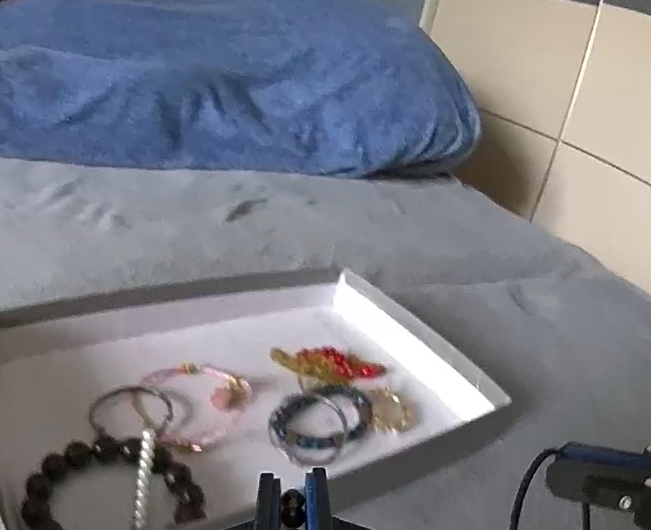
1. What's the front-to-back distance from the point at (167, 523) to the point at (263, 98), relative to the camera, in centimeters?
77.1
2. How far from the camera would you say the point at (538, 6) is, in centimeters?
150.0
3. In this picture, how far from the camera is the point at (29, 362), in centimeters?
28.1
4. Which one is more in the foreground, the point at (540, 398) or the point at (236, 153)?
point at (540, 398)
